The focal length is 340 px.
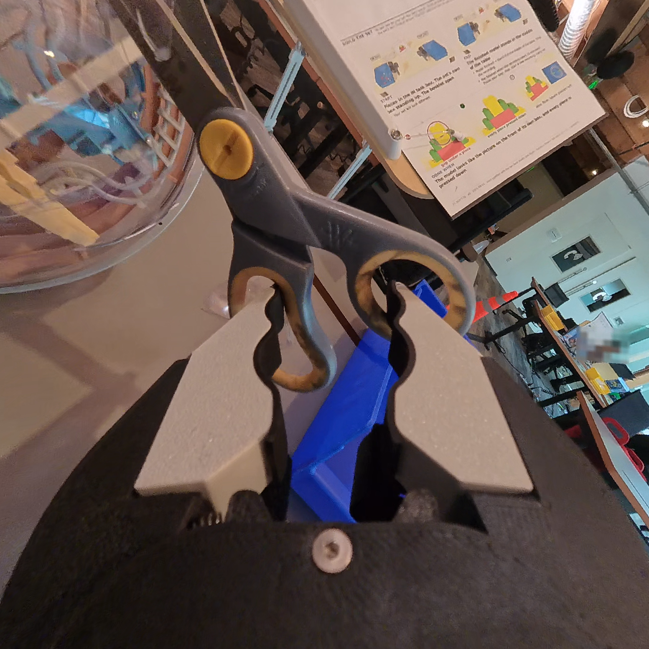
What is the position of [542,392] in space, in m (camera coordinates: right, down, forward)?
(3.123, 0.957, 4.707)

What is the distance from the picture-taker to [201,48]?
0.092 metres

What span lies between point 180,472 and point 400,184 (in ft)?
1.234

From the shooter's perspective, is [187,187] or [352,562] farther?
[187,187]

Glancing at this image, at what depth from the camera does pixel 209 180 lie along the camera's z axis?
0.385m

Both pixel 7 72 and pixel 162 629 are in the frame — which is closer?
pixel 162 629

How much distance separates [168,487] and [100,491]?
0.038 ft

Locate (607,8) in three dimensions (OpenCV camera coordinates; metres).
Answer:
(2.781, -3.097, 3.128)

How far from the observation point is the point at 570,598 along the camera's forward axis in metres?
0.045

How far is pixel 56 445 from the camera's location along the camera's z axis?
0.584ft

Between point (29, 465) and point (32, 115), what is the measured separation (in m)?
0.155

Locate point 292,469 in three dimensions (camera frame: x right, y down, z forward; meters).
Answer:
(-0.023, 0.106, 0.250)

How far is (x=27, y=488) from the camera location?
0.163m

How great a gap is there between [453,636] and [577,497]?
35mm

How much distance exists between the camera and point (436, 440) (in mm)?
70

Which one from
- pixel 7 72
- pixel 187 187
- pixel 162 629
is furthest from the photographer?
pixel 187 187

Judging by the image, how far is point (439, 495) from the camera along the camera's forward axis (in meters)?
0.065

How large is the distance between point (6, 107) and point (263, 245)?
0.077 m

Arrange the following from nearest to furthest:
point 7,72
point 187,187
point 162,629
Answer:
point 162,629 → point 7,72 → point 187,187

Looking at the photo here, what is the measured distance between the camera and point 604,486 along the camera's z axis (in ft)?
0.200

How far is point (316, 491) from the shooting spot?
22.4 centimetres

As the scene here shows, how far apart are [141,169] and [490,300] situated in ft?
10.518

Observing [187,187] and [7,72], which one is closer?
[7,72]
